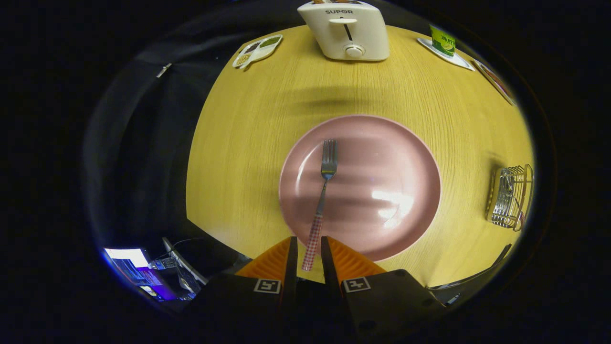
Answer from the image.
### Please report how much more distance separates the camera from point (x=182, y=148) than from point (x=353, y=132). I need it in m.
About 0.409 m further away.

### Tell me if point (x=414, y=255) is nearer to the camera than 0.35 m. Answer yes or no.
yes

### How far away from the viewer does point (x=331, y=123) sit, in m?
Estimated at 0.190 m.

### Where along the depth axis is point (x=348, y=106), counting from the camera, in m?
I'd say 0.207 m.

